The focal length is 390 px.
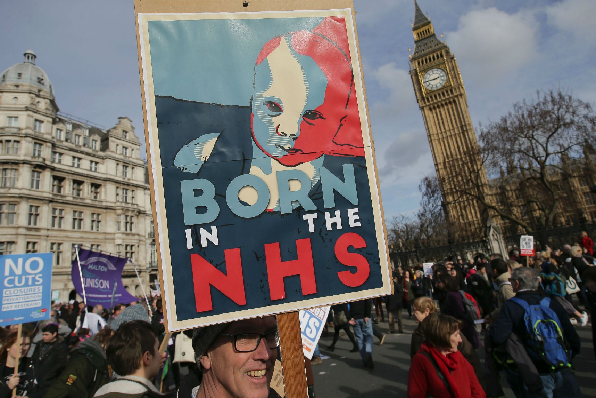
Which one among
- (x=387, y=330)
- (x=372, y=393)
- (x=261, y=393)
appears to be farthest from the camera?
(x=387, y=330)

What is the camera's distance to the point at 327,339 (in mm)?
12045

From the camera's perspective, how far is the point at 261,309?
1.69m

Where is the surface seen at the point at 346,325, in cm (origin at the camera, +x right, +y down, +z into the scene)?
(115, 299, 942)

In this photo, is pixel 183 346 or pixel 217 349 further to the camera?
pixel 183 346

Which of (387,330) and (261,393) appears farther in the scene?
(387,330)

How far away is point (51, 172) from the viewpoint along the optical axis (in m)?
32.2

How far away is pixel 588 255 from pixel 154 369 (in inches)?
435

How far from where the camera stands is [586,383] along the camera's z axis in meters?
5.50

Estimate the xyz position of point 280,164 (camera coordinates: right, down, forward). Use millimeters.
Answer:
(-80, -162, 1820)

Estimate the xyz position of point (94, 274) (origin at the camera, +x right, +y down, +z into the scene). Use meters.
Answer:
(-6.45, 2.37, 12.54)

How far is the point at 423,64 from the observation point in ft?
228

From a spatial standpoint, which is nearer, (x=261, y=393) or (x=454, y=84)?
(x=261, y=393)

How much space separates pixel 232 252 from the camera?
67.6 inches

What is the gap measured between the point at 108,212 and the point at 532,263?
34.6 meters

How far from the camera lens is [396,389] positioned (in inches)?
249

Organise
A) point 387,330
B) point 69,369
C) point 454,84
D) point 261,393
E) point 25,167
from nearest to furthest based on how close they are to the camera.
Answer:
1. point 261,393
2. point 69,369
3. point 387,330
4. point 25,167
5. point 454,84

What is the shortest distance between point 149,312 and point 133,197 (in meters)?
29.6

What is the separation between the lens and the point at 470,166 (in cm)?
2513

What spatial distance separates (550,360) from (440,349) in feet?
3.98

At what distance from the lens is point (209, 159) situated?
176 cm

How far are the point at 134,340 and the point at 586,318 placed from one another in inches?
365

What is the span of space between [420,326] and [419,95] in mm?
72424
